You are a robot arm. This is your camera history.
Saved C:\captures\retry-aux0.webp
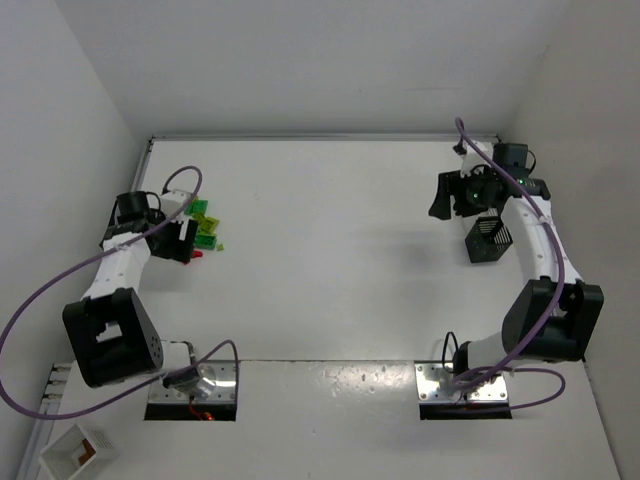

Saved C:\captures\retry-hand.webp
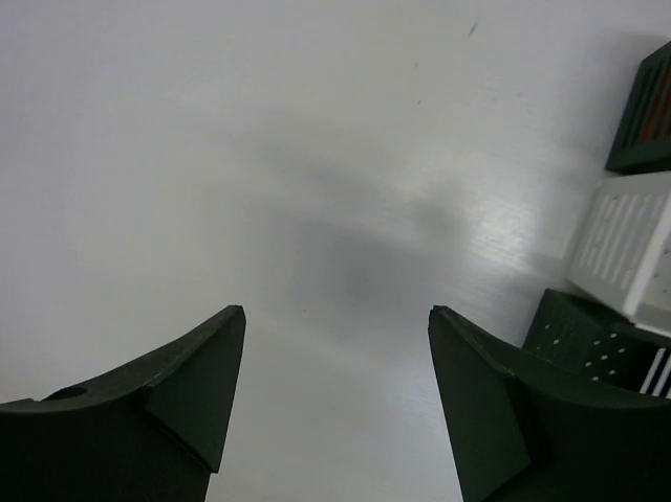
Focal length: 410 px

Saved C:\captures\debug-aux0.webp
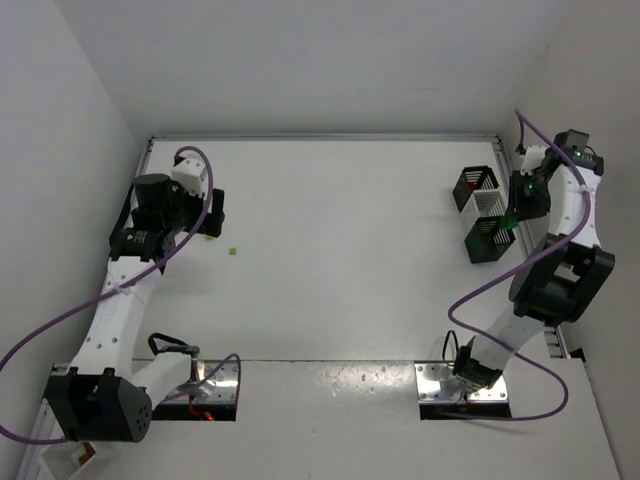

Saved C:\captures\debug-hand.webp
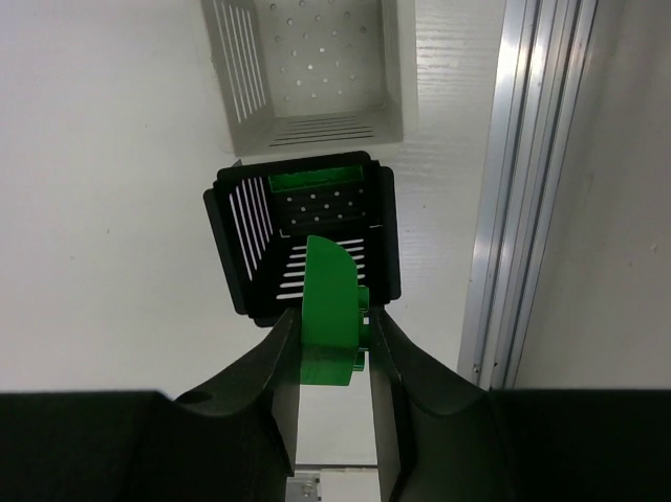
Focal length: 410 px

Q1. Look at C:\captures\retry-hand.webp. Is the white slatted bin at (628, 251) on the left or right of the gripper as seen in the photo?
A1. To line up with the white slatted bin at (628, 251), the gripper must shift right.

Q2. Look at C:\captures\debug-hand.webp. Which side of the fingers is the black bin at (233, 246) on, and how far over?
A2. Measured left/right from the fingertips, the black bin at (233, 246) sits 5.1cm to the left.

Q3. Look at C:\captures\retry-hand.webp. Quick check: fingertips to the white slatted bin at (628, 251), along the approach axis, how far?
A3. The gripper's remaining advance to be level with the white slatted bin at (628, 251) is 5.8cm.

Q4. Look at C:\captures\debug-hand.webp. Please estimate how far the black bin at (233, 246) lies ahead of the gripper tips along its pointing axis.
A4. The forward offset of the black bin at (233, 246) from the gripper's fingertips along the gripper's pointing direction is 5.6cm.

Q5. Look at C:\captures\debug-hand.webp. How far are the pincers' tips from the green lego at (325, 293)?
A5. The green lego at (325, 293) sits 1.1cm from the gripper's fingertips.

